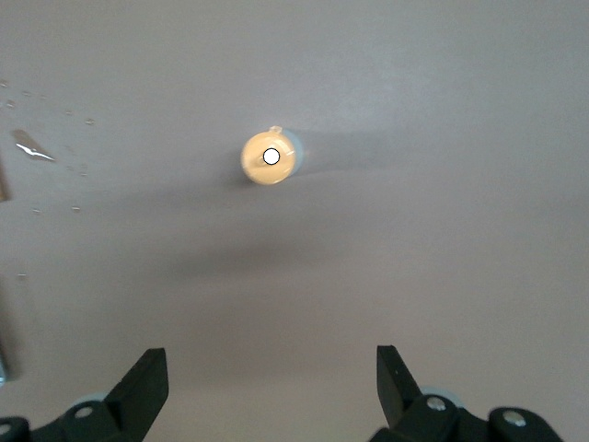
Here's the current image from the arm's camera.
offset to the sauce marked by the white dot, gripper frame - left by 1 centimetre, up by 10 centimetres and forward by 20 centimetres
